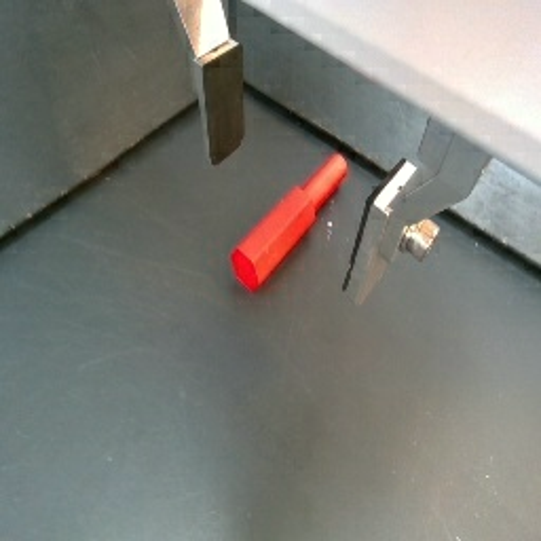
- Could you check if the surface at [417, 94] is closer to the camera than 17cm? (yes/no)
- Yes
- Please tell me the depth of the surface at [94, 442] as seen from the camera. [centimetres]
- About 15cm
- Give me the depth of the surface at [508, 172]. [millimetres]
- About 212mm
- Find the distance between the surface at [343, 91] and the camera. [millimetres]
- About 255mm
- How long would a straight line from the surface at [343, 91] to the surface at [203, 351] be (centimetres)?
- About 18cm
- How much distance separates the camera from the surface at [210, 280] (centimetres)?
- About 19cm
